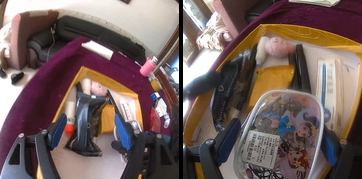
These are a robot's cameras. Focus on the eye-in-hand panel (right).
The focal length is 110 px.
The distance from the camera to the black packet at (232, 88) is 15.2 cm.
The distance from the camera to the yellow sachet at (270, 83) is 14.5 cm.
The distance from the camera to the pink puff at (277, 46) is 17.6 cm.
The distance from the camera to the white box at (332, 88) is 12.3 cm.
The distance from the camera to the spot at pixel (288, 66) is 15.5 cm.
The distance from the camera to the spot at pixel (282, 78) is 14.5 cm.
